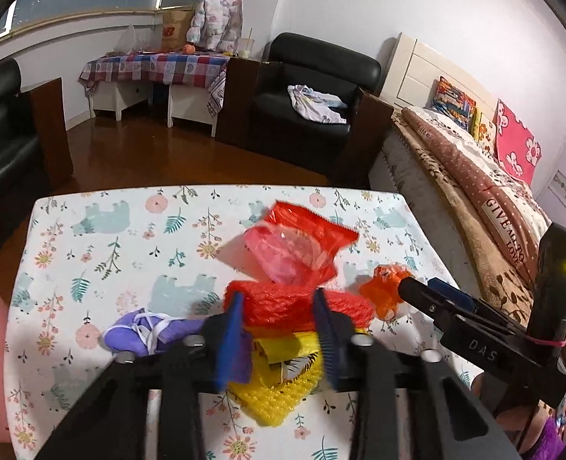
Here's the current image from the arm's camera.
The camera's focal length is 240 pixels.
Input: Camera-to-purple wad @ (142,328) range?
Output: The purple wad @ (142,328) lies at roughly 12.3 centimetres from the camera.
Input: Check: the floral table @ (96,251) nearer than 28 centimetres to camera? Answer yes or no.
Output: yes
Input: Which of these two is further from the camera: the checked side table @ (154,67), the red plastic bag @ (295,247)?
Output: Checking the checked side table @ (154,67) against the red plastic bag @ (295,247), the farther from the camera turns out to be the checked side table.
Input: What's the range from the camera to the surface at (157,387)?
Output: Seen from the camera, the surface at (157,387) lies at a depth of 5.8 centimetres.
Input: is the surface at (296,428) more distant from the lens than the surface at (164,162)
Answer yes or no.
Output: no
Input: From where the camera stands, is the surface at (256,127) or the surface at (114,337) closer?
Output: From the camera's viewpoint, the closer of the surface at (256,127) and the surface at (114,337) is the surface at (114,337).
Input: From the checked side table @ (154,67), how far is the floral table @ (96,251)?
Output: distance from the checked side table @ (154,67) to the floral table @ (96,251) is roughly 151.0 centimetres
